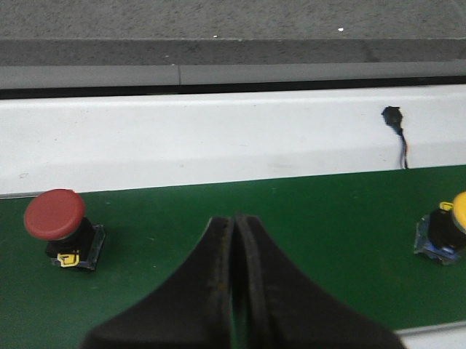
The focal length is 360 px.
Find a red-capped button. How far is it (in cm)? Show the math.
Pixel: (54, 214)
Edge pixels: (54, 190), (54, 239)
Size in the image = 239 - 190 = 49 px
Real size ≈ 3.6 cm
Distance from the camera = focal length * real size / size in the image = 360 * 3.6 / 49 = 26.4 cm
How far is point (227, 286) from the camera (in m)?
0.08
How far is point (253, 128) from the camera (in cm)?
46.7
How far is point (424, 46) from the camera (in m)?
0.45
